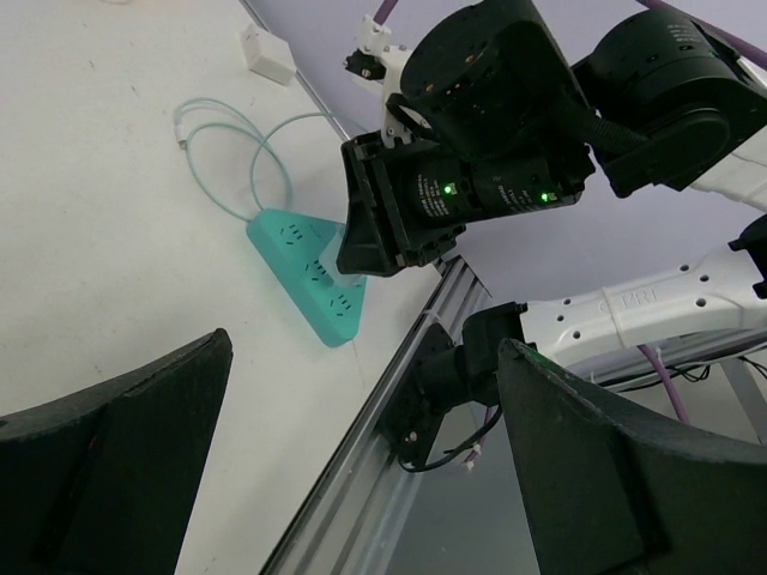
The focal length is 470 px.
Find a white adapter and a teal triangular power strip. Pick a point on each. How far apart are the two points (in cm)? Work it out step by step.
White adapter: pixel (267, 53), depth ≈ 57.5 cm
Teal triangular power strip: pixel (291, 240), depth ≈ 45.2 cm
Offset in the image plane ≈ 25.1 cm
Depth offset = 57.5 - 45.2 = 12.3 cm
Total distance = √(offset in the image plane² + depth offset²) = √(25.1² + 12.3²) = 28.0 cm
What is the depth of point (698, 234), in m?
0.63
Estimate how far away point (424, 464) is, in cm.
48.8
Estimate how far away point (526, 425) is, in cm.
11.8
